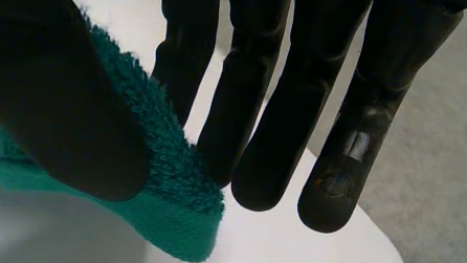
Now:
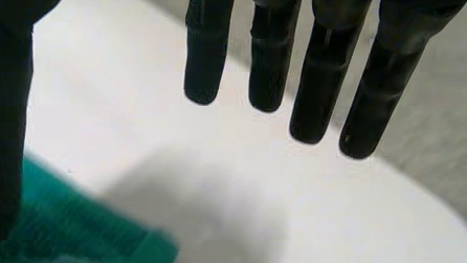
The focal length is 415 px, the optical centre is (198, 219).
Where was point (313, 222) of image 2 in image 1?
[277, 227]
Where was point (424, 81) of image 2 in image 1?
[397, 145]
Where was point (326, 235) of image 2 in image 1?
[283, 238]
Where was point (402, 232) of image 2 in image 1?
[343, 253]
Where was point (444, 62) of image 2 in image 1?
[415, 135]
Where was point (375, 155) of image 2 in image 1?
hidden
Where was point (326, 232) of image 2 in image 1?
[283, 236]
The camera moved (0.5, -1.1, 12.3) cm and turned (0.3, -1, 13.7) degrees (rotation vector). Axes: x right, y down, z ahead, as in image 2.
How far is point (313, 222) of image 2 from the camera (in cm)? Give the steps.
Match in image 1: (277, 227)
Lens distortion: small
Corrected for the turn = (277, 227) rotated by (-0.3, 1, -13.7) degrees = (284, 209)
Shift in x = 284 - 313 = -29 px
Pixels from centre = 284 - 198 = 86 px
Depth = (focal length * move right - pixels from centre * move ahead) / shift = (415 * 0.5 - 86 * 12.3) / (-29) = (207.5 - 1057.8) / (-29) = -850.3 / (-29) = 29.3 cm
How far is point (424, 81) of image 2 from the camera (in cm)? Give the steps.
Match in image 1: (397, 145)
Lens distortion: small
Corrected for the turn = (397, 145) rotated by (-0.3, 1, -13.7) degrees = (382, 100)
Shift in x = 382 - 424 = -42 px
Pixels from centre = 382 - 198 = 184 px
Depth = (focal length * move right - pixels from centre * move ahead) / shift = (415 * 0.5 - 184 * 12.3) / (-42) = (207.5 - 2263.2) / (-42) = -2055.7 / (-42) = 48.9 cm
